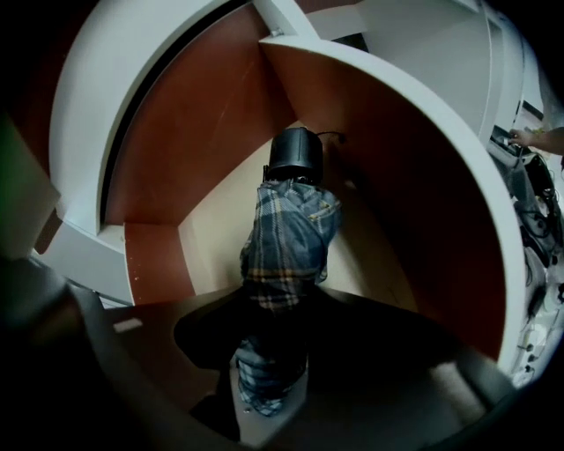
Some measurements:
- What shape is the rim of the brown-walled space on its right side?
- The rim looks curved, like an arc.
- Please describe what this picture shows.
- A wide-angle view from a gripper shows a plaid cloth-like item with a black end held over a space with reddish-brown walls and a pale floor, with a cluttered area and part of a person's arm at the right edge.
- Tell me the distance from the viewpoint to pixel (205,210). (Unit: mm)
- Roughly 187 millimeters
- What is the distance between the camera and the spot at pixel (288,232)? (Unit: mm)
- Roughly 77 millimeters
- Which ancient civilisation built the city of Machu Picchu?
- Machu Picchu was built by the Inca.
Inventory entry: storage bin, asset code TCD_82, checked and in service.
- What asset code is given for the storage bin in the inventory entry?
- The asset code is TCD_82.
